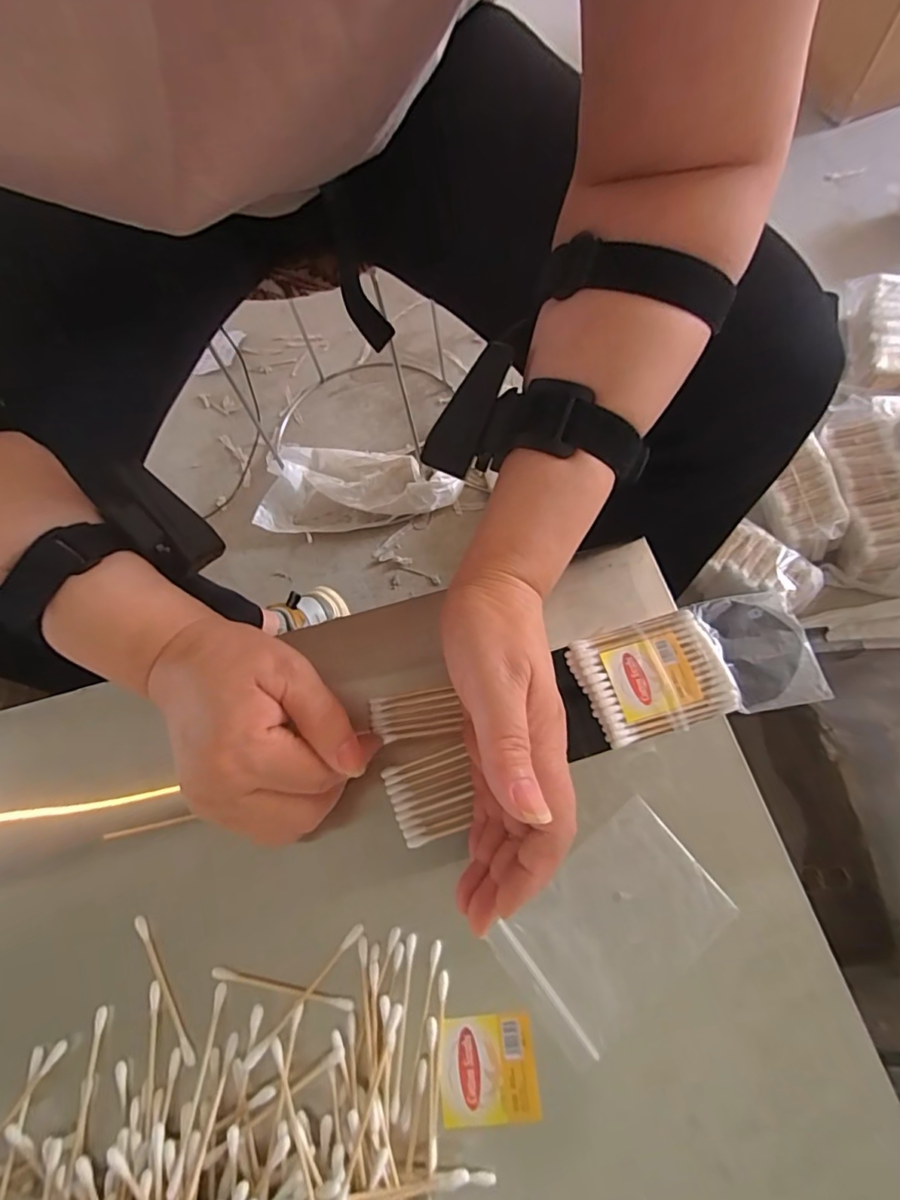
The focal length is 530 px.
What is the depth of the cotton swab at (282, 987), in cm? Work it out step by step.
Edges: (211, 972), (354, 1005)
Real size ≈ 7.1 cm
Size in pixels = sqrt((354 - 211)^2 + (1005 - 972)^2) = 147 px
Distance from the camera = focal length * real size / size in pixels = 530 * 7.1 / 147 = 25.6 cm
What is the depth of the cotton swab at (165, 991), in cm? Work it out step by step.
Edges: (137, 917), (192, 1066)
Real size ≈ 7.8 cm
Size in pixels = sqrt((192 - 137)^2 + (1066 - 917)^2) = 159 px
Distance from the camera = focal length * real size / size in pixels = 530 * 7.8 / 159 = 26.0 cm
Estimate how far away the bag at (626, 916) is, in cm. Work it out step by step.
Edges: (530, 1010), (696, 860)
Real size ≈ 10.8 cm
Size in pixels = sqrt((696 - 530)^2 + (1010 - 860)^2) = 224 px
Distance from the camera = focal length * real size / size in pixels = 530 * 10.8 / 224 = 25.6 cm
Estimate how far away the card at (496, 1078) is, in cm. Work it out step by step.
Edges: (490, 1014), (490, 1127)
Real size ≈ 5.1 cm
Size in pixels = 1127 - 1014 = 113 px
Distance from the camera = focal length * real size / size in pixels = 530 * 5.1 / 113 = 23.9 cm
